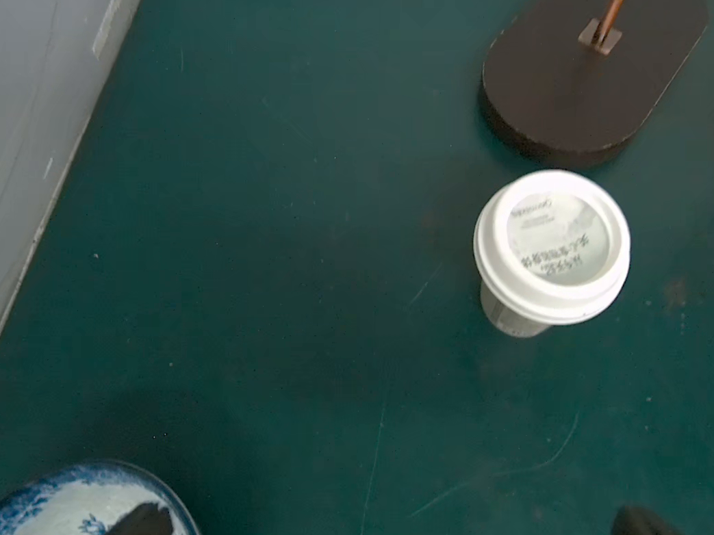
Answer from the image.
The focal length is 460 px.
true width of the yogurt cup: 7.1 centimetres
camera-to-yogurt cup distance: 21.8 centimetres
